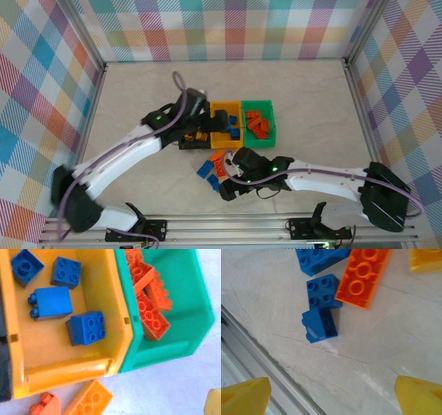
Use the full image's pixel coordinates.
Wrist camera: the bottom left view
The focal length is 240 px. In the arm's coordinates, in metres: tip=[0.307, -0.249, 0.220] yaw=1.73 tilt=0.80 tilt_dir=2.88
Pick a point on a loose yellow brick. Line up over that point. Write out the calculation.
Loose yellow brick: pixel (87, 408)
Spot straight below the gripper: (19, 387)
Offset right in the picture: about 0.083 m
Offset up in the picture: about -0.026 m
Picture right, in the arm's axes = (cos(yaw), sin(yaw)) = (cos(1.73), sin(1.73)) = (-0.159, 0.987)
Picture up, in the arm's axes = (-sin(yaw), cos(yaw)) = (-0.987, -0.159)
Move = offset right * picture right + offset up * picture up = 0.083 * (-0.159, 0.987) + (-0.026) * (-0.987, -0.159) = (0.012, 0.086) m
New position = tip + move = (0.307, -0.249) + (0.012, 0.086) = (0.319, -0.163) m
Length of the move = sqrt(0.012^2 + 0.086^2) = 0.087 m
Lined up before moving (within 0.02 m)? 0.087 >= 0.02, so no
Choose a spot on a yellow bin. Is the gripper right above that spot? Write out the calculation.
Yellow bin: pixel (53, 375)
Spot straight below the gripper: (19, 387)
Offset right in the picture: about 0.034 m
Offset up in the picture: about 0.011 m
Picture right, in the arm's axes = (cos(yaw), sin(yaw)) = (cos(1.73), sin(1.73)) = (-0.159, 0.987)
Picture up, in the arm's axes = (-sin(yaw), cos(yaw)) = (-0.987, -0.159)
Move = offset right * picture right + offset up * picture up = 0.034 * (-0.159, 0.987) + 0.011 * (-0.987, -0.159) = (-0.016, 0.032) m
New position = tip + move = (0.307, -0.249) + (-0.016, 0.032) = (0.291, -0.217) m
Length of the move = sqrt((-0.016)^2 + 0.032^2) = 0.036 m
Lined up (within 0.02 m)? 0.036 >= 0.02, so no
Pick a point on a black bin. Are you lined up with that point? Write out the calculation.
Black bin: pixel (0, 347)
Spot straight below the gripper: (19, 387)
Offset right in the picture: about -0.021 m
Offset up in the picture: about 0.034 m
Picture right, in the arm's axes = (cos(yaw), sin(yaw)) = (cos(1.73), sin(1.73)) = (-0.159, 0.987)
Picture up, in the arm's axes = (-sin(yaw), cos(yaw)) = (-0.987, -0.159)
Move = offset right * picture right + offset up * picture up = -0.021 * (-0.159, 0.987) + 0.034 * (-0.987, -0.159) = (-0.030, -0.026) m
New position = tip + move = (0.307, -0.249) + (-0.030, -0.026) = (0.277, -0.275) m
Length of the move = sqrt((-0.030)^2 + (-0.026)^2) = 0.040 m
Lined up (within 0.02 m)? 0.040 >= 0.02, so no
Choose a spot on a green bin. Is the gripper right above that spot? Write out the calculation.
Green bin: pixel (177, 341)
Spot straight below the gripper: (19, 387)
Offset right in the picture: about 0.217 m
Offset up in the picture: about 0.055 m
Picture right, in the arm's axes = (cos(yaw), sin(yaw)) = (cos(1.73), sin(1.73)) = (-0.159, 0.987)
Picture up, in the arm's axes = (-sin(yaw), cos(yaw)) = (-0.987, -0.159)
Move = offset right * picture right + offset up * picture up = 0.217 * (-0.159, 0.987) + 0.055 * (-0.987, -0.159) = (-0.089, 0.205) m
New position = tip + move = (0.307, -0.249) + (-0.089, 0.205) = (0.218, -0.044) m
Length of the move = sqrt((-0.089)^2 + 0.205^2) = 0.223 m
Lined up (within 0.02 m)? 0.223 >= 0.02, so no
